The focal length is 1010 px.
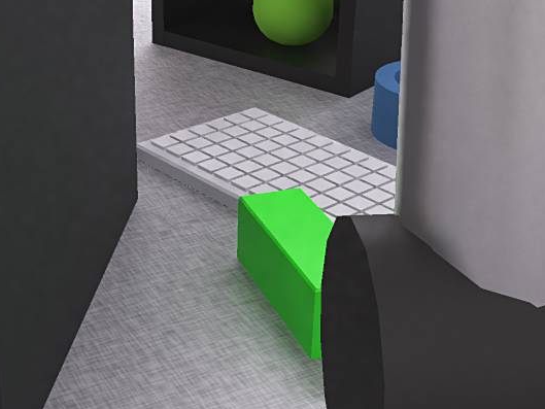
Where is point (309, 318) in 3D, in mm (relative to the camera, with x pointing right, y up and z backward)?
(20, -63, -559)

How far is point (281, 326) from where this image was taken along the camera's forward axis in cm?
59.7

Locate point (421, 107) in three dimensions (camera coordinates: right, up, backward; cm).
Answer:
(3.9, 2.6, -26.8)

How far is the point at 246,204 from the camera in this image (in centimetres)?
63.5

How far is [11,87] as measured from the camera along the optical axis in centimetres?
43.6

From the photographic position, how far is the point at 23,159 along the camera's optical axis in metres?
0.458

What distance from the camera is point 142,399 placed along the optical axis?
0.530 m

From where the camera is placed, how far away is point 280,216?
0.620 metres

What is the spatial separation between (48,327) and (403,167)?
29.3 centimetres

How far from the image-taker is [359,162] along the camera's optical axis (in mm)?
774

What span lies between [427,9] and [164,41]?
820mm

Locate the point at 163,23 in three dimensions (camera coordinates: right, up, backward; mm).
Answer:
(-113, 188, -1049)

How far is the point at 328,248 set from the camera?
32.0 cm

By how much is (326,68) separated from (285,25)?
62 millimetres

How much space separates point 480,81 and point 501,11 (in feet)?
0.059

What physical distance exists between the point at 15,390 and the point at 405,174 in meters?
0.266

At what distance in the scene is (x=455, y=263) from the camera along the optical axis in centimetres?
26.8
